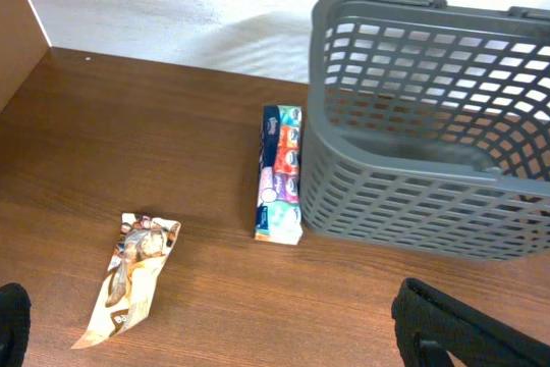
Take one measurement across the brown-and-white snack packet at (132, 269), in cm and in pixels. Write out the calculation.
Actual size ≈ 18.2 cm
Opposite edges: (106, 339), (152, 218)
Size in the image = √((152 - 106)² + (339 - 218)²) = 129 px
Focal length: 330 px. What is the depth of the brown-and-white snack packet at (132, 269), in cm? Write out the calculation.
Depth = focal length × actual size / size in the image = 330 × 18.2 / 129 = 46.6 cm
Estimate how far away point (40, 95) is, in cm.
72.4
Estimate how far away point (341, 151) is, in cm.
31.1
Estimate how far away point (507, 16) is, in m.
0.429
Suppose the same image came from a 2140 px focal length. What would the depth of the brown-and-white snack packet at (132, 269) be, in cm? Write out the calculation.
Depth = focal length × actual size / size in the image = 2140 × 18.2 / 129 = 301.9 cm
